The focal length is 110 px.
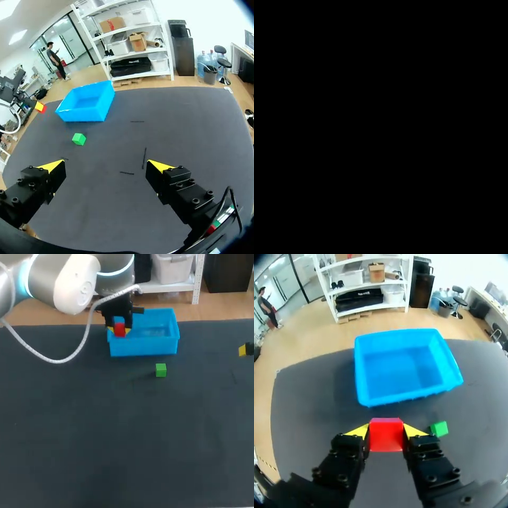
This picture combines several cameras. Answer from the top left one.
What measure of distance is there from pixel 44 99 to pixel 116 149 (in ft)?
12.39

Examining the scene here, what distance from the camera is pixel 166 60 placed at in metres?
1.45

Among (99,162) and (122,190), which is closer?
(122,190)

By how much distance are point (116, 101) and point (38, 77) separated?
184.21 inches

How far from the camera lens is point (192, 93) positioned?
14.43 inches

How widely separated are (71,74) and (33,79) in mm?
1709

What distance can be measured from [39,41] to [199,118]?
18.360 feet

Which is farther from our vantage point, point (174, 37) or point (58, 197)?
point (174, 37)

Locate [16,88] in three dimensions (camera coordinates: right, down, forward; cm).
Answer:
(-30.7, -10.9, 18.4)

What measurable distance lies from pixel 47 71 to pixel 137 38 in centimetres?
425.9

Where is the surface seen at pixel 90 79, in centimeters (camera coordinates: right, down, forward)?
(-88.7, -120.4, 254.8)

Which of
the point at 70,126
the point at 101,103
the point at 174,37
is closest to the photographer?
the point at 101,103

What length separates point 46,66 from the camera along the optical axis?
10.595 feet

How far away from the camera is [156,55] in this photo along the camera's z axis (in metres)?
1.58

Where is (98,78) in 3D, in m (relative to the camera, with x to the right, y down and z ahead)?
(-0.644, -1.153, 2.423)

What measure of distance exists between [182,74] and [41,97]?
4.16 meters

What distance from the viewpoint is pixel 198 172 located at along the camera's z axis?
20.9cm

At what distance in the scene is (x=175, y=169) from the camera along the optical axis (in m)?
0.08

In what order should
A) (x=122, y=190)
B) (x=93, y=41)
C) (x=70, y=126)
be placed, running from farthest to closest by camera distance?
(x=93, y=41), (x=70, y=126), (x=122, y=190)

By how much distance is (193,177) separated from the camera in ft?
0.68

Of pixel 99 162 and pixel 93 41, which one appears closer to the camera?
pixel 99 162

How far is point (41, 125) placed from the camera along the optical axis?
51.3 cm

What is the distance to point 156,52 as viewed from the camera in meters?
1.62
